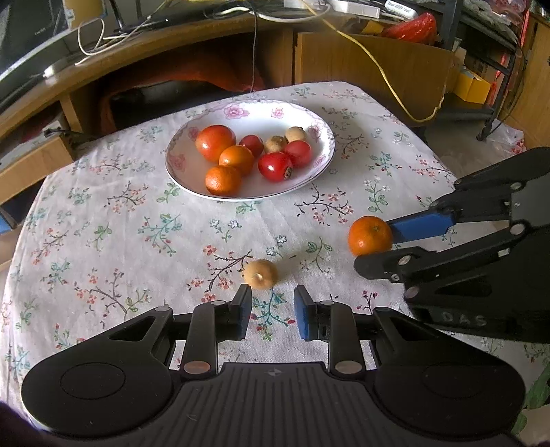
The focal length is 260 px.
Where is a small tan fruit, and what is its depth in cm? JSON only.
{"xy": [260, 274], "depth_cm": 19.0}
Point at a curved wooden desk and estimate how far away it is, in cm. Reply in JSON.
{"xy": [144, 41], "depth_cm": 27.4}
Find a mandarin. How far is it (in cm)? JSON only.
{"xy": [369, 236], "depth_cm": 16.2}
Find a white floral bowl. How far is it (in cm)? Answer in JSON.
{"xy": [248, 111], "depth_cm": 31.6}
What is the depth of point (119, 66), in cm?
28.1
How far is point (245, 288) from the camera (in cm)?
14.2
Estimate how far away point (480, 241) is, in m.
0.086
